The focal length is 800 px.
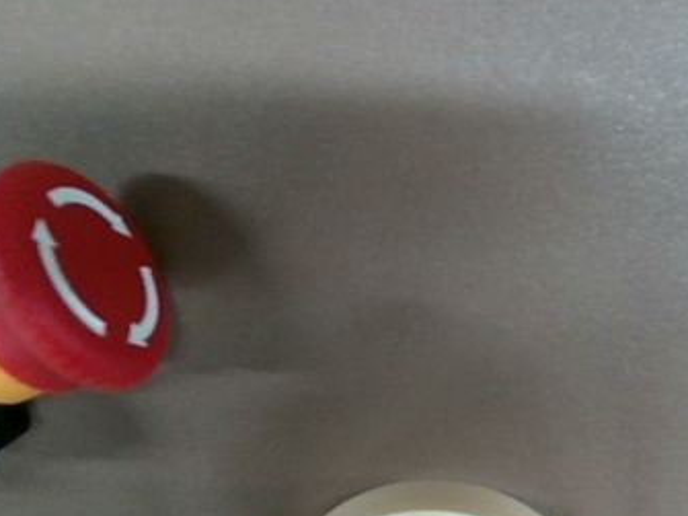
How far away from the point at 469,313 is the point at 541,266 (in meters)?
0.016

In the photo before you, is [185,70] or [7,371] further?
[185,70]

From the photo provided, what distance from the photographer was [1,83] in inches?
5.97

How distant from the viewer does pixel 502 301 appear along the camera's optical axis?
0.142 meters

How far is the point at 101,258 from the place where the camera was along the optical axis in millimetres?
136

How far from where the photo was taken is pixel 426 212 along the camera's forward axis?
0.467ft

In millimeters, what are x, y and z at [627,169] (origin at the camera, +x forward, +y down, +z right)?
(135, -16, 50)

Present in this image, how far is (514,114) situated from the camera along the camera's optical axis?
13.7cm

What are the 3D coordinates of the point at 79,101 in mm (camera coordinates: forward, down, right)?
(150, -27, -46)

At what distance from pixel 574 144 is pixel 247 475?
0.087 metres

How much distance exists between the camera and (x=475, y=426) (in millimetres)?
147

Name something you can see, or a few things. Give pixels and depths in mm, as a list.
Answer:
- red button [48, 280]: 124 mm

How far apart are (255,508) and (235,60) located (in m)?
0.084

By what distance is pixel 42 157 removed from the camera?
0.153 meters

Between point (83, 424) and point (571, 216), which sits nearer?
point (571, 216)

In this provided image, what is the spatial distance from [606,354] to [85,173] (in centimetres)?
10.0

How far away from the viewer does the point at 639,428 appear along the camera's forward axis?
0.464ft
